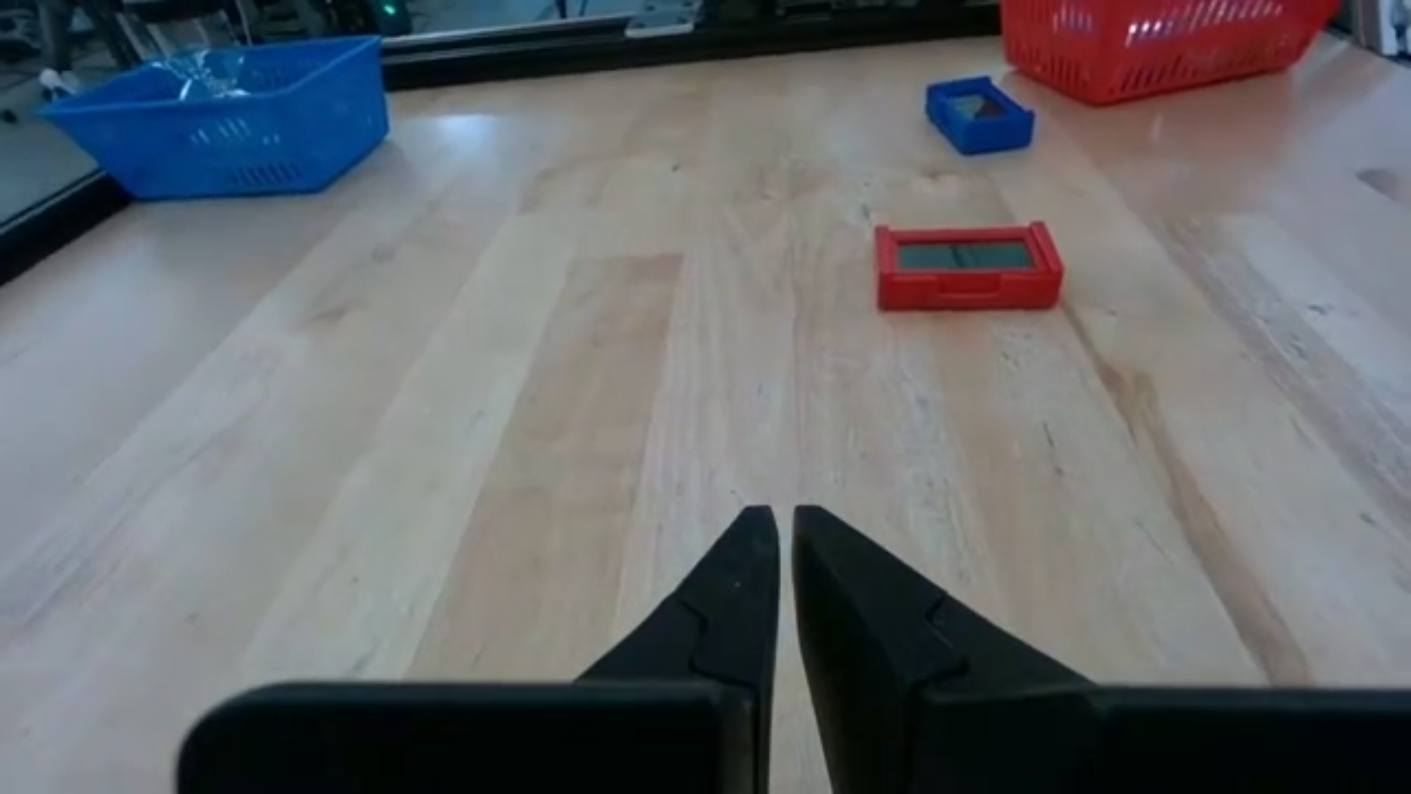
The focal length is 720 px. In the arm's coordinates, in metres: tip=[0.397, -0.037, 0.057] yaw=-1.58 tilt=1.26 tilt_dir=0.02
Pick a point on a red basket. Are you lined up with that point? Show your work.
Red basket: pixel (1147, 45)
Going straight down, the gripper lands at: (788, 735)
Error right in the picture ~ 0.204 m
Error up in the picture ~ 0.312 m
Picture right, in the arm's axes = (cos(yaw), sin(yaw)) = (cos(-1.58), sin(-1.58)) = (-0.009, -1.000)
Picture up, in the arm's axes = (-sin(yaw), cos(yaw)) = (1.000, -0.009)
Move = error right * picture right + error up * picture up = 0.204 * (-0.009, -1.000) + 0.312 * (1.000, -0.009) = (0.310, -0.207) m
Goal = tip + move = (0.397, -0.037) + (0.310, -0.207) = (0.707, -0.244) m
Distance to move = sqrt(0.310**2 + (-0.207)**2) = 0.373 m
Lined up (within 0.02 m)? 0.373 >= 0.02, so no
